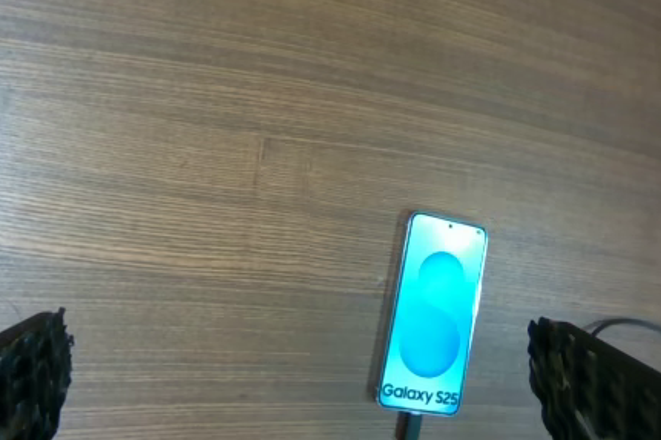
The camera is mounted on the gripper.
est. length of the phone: 5.8 inches
